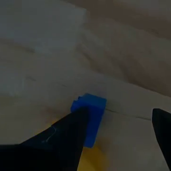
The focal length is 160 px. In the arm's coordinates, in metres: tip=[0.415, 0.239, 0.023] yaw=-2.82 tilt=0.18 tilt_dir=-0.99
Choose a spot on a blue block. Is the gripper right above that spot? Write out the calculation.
Blue block: at (91, 110)
Where the gripper would land: (120, 102)
Offset right in the image ~ -0.022 m
Offset up in the image ~ 0.001 m
Image right, in the arm's axes = (cos(yaw), sin(yaw)) = (cos(-2.82), sin(-2.82)) = (-0.949, -0.316)
Image up, in the arm's axes = (-sin(yaw), cos(yaw)) = (0.316, -0.949)
Move = offset right * image right + offset up * image up = -0.022 * (-0.949, -0.316) + 0.001 * (0.316, -0.949) = (0.021, 0.006) m
Target = tip + move = (0.415, 0.239) + (0.021, 0.006) = (0.436, 0.245) m
Distance to move = sqrt(0.021**2 + 0.006**2) = 0.022 m
Lined up (within 0.02 m)? 0.022 >= 0.02, so no
